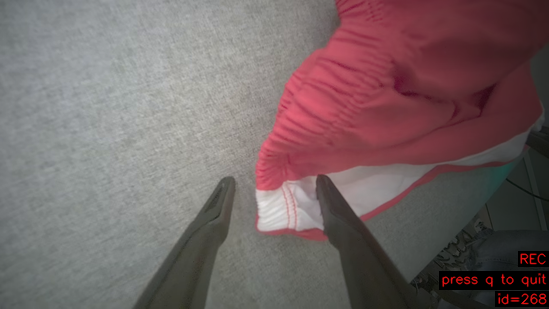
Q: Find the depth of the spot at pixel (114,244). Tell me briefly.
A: About 84 mm from the camera.
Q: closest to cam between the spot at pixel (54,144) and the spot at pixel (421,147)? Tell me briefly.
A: The closer one is the spot at pixel (54,144).
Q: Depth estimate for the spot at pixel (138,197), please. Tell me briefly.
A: 87 mm or so.
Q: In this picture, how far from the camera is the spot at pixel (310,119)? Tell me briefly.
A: Somewhere near 75 mm.
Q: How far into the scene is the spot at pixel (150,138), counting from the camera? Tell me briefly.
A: It's 89 mm away.
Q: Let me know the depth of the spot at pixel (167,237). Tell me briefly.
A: About 92 mm.
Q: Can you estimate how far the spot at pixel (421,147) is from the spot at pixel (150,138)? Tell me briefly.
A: Close to 129 mm.
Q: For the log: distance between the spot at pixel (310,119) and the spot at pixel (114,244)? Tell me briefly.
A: Approximately 94 mm.
